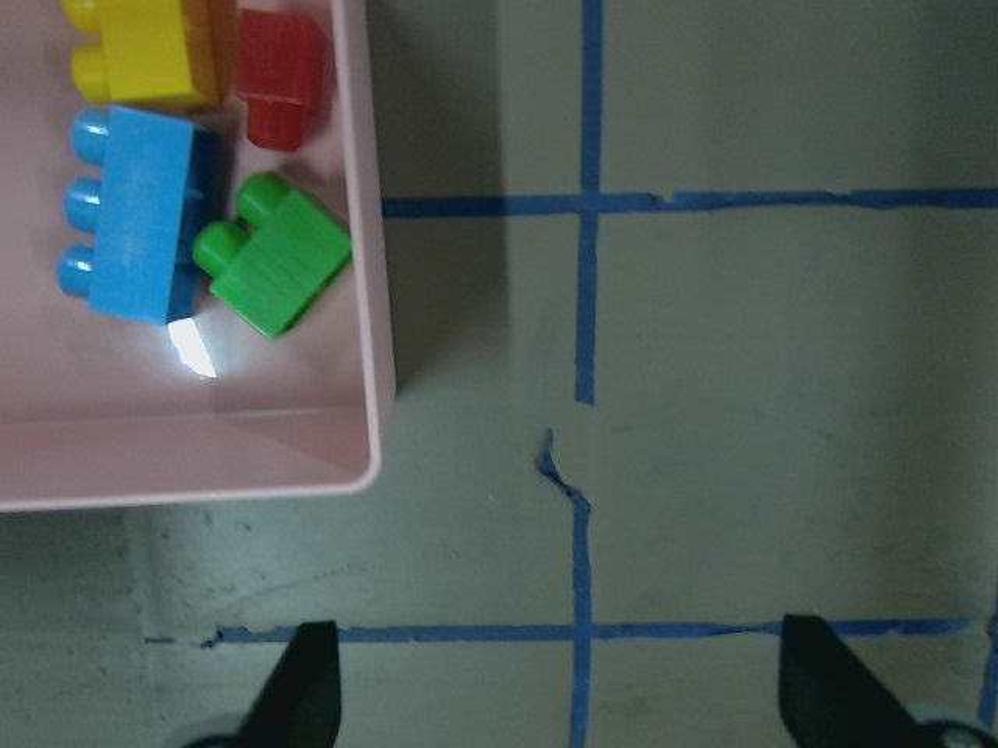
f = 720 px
**Question:** Side of the blue brick with respect to the end effector: left or right?
**Answer:** Left

